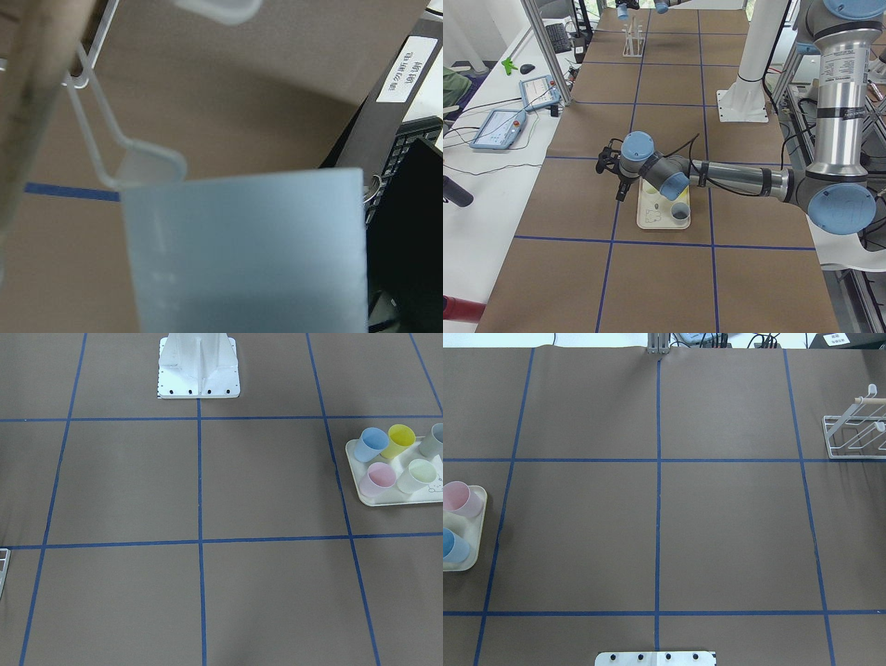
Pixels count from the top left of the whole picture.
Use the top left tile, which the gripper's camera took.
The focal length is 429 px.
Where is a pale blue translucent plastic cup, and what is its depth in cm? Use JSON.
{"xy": [244, 267], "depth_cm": 9.8}
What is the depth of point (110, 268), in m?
0.409
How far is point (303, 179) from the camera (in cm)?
10.1
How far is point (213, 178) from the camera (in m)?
0.396
